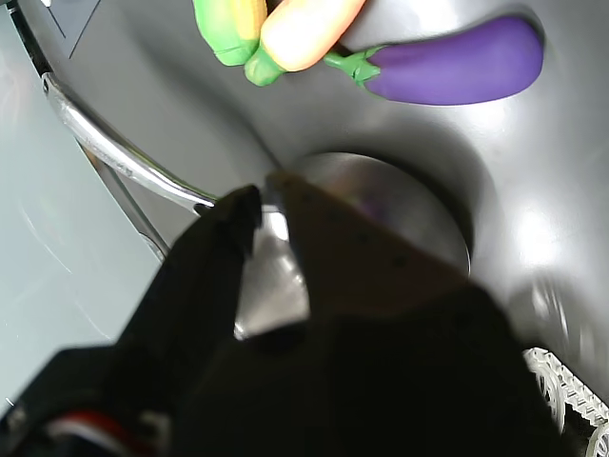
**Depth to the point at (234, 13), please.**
246 mm.

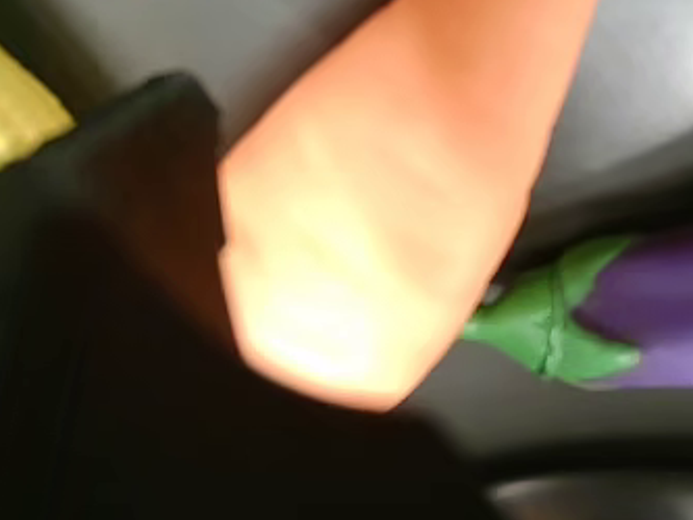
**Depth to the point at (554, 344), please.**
167 mm.

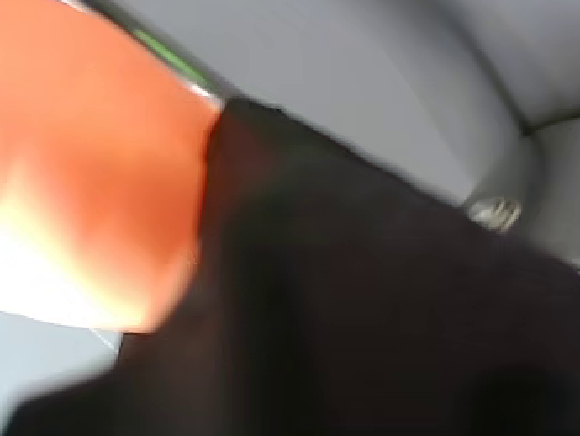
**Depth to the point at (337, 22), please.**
341 mm.

